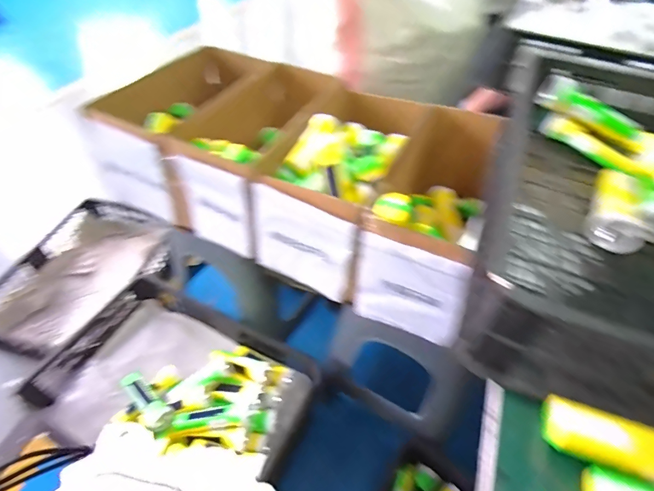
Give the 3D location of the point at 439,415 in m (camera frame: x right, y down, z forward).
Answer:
(0.271, 0.407, 0.941)

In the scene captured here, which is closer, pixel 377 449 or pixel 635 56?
pixel 635 56

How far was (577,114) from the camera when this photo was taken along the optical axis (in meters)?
0.707

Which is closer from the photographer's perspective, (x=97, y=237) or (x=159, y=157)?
(x=159, y=157)

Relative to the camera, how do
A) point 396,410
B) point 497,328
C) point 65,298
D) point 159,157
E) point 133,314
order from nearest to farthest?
point 497,328, point 159,157, point 396,410, point 133,314, point 65,298

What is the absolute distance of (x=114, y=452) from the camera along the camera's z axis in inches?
8.79

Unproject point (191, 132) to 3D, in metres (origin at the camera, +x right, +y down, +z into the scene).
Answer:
(-0.263, -0.218, 0.759)

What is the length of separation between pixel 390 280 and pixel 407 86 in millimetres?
699

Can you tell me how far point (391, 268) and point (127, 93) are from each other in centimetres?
68.7

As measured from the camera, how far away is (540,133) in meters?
0.749

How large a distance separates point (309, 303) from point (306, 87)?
1.998ft

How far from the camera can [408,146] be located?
30.24 inches

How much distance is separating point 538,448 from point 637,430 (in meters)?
0.088

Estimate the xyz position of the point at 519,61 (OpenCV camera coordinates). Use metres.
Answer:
(0.415, -0.396, 0.844)

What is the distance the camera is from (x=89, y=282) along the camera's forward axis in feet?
4.463

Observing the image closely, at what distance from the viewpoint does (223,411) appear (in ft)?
2.939

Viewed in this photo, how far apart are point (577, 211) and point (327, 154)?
1.413 feet

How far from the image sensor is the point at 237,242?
32.69 inches

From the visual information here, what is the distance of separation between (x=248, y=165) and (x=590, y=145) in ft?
2.058

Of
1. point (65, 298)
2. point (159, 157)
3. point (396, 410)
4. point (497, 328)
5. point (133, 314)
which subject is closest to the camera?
point (497, 328)

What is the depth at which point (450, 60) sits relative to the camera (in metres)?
1.089

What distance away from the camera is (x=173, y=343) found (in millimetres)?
1111

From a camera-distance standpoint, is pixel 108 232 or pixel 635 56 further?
pixel 108 232
